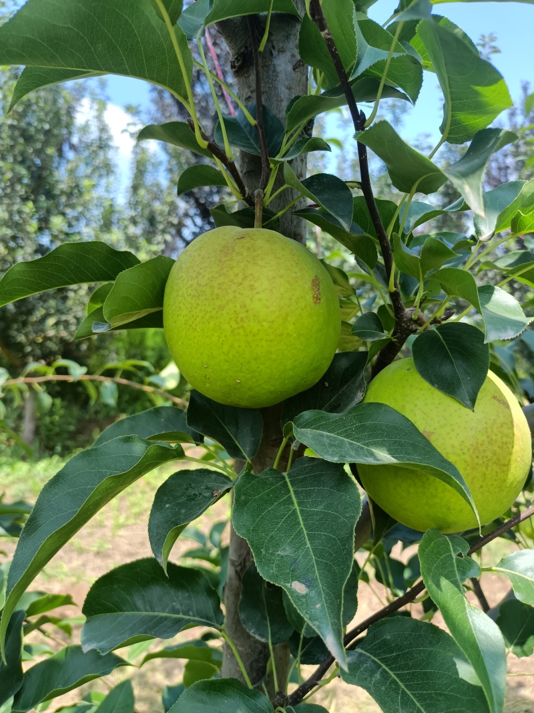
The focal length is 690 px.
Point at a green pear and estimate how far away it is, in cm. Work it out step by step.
Location: (249, 316)
Endpoints: (195, 240), (302, 390)
Apparent size = sqrt((302 - 195)**2 + (390 - 240)**2) = 184 px
True size ~ 8.8 cm
Depth = focal length * true size / apparent size = 690 * 8.8 / 184 = 33.0 cm
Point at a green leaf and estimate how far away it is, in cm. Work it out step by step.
Location: (302, 538)
Endpoints: (284, 474), (341, 664)
Apparent size = sqrt((341 - 284)**2 + (664 - 474)**2) = 198 px
True size ~ 8.1 cm
Depth = focal length * true size / apparent size = 690 * 8.1 / 198 = 28.2 cm
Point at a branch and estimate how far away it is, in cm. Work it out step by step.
Location: (259, 108)
Endpoints: (248, 16), (264, 190)
Apparent size = sqrt((264 - 248)**2 + (190 - 16)**2) = 175 px
True size ~ 9.4 cm
Depth = focal length * true size / apparent size = 690 * 9.4 / 175 = 37.1 cm
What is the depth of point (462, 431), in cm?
33.3
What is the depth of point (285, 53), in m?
0.412
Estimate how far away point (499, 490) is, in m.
0.341
